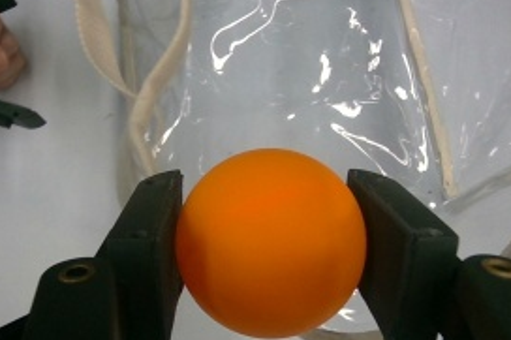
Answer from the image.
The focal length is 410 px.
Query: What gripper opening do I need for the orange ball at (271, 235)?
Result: I'd put it at 0.043 metres.
